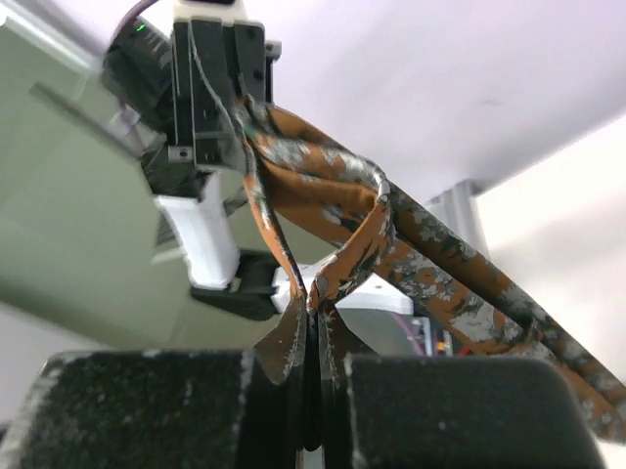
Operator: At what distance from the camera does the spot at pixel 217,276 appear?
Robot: approx. 53.2 centimeters
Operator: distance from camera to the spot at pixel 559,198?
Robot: approx. 56.5 centimeters
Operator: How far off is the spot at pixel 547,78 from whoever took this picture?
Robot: approx. 59.1 centimeters
